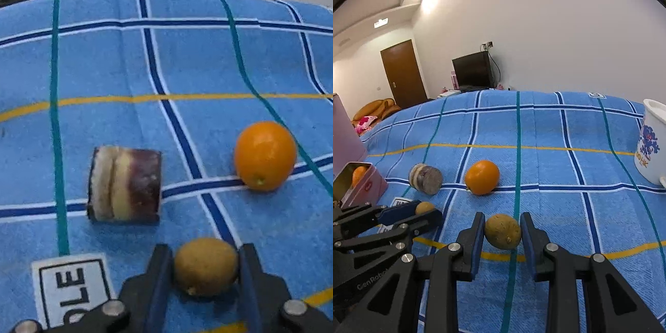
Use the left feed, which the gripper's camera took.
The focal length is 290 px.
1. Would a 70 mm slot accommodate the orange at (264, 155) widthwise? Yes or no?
yes
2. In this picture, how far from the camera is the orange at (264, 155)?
150 mm
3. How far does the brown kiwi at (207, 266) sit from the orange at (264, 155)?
69 mm
